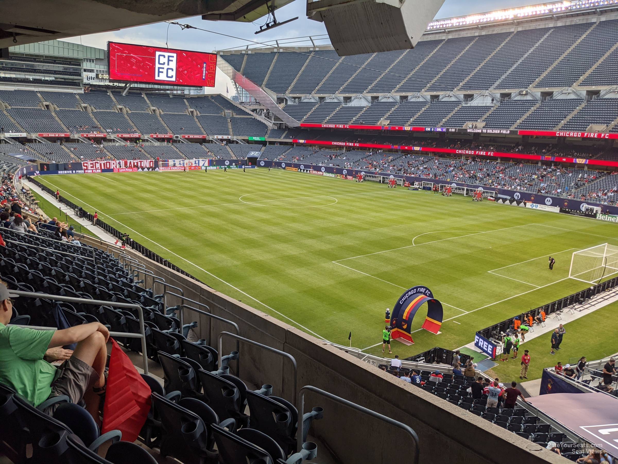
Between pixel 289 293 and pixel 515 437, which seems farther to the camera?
pixel 289 293

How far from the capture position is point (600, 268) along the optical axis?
92.5ft

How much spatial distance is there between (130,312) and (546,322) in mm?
19846

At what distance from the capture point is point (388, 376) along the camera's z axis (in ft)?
17.0

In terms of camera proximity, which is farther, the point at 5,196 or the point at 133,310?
the point at 5,196

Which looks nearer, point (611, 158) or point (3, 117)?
point (611, 158)

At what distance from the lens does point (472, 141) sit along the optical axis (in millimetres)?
68375

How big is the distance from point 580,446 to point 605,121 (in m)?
54.1

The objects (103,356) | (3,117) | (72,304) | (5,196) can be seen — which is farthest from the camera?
(3,117)

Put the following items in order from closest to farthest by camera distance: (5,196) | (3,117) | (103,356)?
(103,356) < (5,196) < (3,117)

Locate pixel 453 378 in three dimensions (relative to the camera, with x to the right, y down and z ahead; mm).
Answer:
(4830, 4916, 14758)

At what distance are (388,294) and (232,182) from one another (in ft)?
136

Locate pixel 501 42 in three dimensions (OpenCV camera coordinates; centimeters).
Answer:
(3222, -3174, 7369)

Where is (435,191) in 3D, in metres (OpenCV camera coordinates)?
(16.83, -5.37, 58.66)

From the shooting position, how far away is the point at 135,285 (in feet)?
37.4

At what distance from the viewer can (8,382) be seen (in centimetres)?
390

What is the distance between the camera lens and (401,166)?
228ft

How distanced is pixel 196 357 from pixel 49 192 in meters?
46.3

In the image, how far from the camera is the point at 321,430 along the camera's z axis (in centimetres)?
573

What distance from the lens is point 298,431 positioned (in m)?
4.36

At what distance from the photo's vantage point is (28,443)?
12.4 ft

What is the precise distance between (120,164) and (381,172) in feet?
131

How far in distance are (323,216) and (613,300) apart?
23238mm
